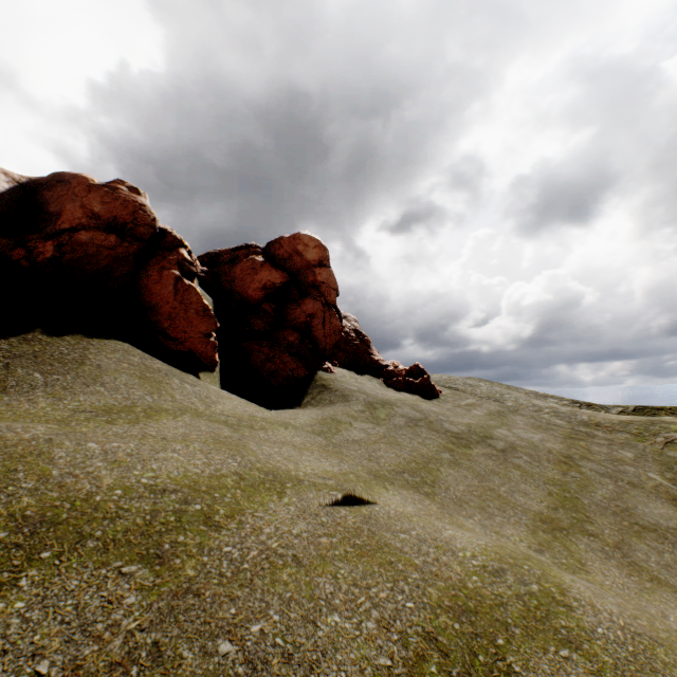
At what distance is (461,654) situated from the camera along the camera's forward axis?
3229mm

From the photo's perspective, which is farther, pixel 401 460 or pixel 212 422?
pixel 401 460

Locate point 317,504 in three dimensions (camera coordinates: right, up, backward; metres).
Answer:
(-0.31, -2.48, -5.07)

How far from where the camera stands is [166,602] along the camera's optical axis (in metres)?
2.91

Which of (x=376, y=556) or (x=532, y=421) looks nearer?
(x=376, y=556)

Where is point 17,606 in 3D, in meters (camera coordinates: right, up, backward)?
(-2.49, -2.08, -2.62)

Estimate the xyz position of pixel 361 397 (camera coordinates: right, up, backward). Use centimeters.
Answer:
(97, -249, -1438)

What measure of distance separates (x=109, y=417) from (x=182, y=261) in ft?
22.6

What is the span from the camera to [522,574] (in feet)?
15.3

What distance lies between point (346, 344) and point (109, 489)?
17814 mm

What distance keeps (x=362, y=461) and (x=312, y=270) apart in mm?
13235

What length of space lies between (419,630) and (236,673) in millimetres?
1799

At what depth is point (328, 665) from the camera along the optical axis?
278 centimetres

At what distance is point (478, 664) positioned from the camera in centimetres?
318

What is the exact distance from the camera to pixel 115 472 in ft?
13.8

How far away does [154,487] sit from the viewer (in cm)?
419

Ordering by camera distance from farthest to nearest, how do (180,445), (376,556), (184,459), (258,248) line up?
(258,248) > (180,445) > (184,459) > (376,556)

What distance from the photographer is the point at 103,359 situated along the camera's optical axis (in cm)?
789

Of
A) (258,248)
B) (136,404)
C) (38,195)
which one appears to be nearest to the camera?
(136,404)

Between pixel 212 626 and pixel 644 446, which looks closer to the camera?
pixel 212 626

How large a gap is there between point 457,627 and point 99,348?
29.0 feet

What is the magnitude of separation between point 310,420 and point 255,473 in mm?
5664

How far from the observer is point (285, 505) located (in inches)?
187
